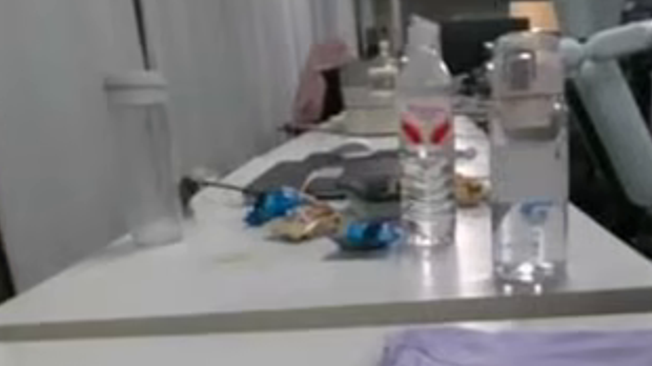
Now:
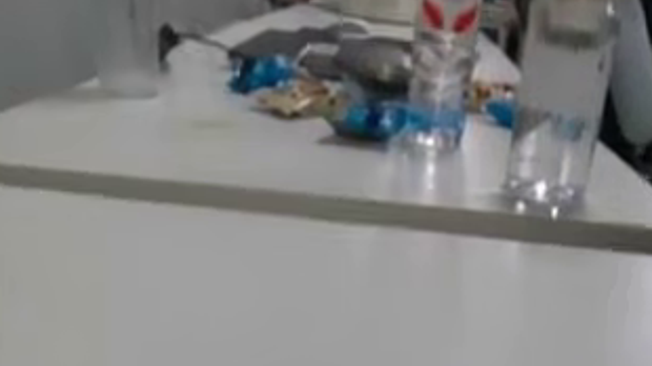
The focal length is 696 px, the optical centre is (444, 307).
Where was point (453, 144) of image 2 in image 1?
[446, 240]
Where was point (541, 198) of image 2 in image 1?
[527, 277]
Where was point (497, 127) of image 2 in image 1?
[490, 218]
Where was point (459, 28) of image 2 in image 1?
[437, 140]
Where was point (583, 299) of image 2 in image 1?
[563, 363]
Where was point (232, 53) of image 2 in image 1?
[245, 191]
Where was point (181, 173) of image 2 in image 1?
[207, 306]
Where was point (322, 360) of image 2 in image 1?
out of view
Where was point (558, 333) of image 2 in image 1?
out of view
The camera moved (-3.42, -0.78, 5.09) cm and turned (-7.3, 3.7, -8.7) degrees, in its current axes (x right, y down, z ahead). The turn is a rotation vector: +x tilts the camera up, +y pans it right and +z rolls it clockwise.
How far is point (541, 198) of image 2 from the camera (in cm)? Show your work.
Same point in image 1: (527, 277)
Lens distortion: small
With the camera's turn undone = (527, 277) rotated by (7.3, -3.7, 8.7) degrees = (493, 198)
Parallax in x = 493 - 541 = -48 px
Pixels from centre = 493 - 444 = 49 px
Depth = (focal length * move right - pixels from centre * move ahead) / parallax = (696 * (-3.42) - 49 * 5.09) / (-48) = (-2380.32 - 249.41) / (-48) = -2629.73 / (-48) = 54.8 cm
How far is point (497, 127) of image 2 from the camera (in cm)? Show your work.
Same point in image 1: (490, 218)
Lens distortion: small
With the camera's turn undone = (490, 218) rotated by (7.3, -3.7, 8.7) degrees = (466, 131)
Parallax in x = 466 - 497 = -31 px
Pixels from centre = 466 - 444 = 22 px
Depth = (focal length * move right - pixels from centre * move ahead) / parallax = (696 * (-3.42) - 22 * 5.09) / (-31) = (-2380.32 - 111.98) / (-31) = -2492.3 / (-31) = 80.4 cm
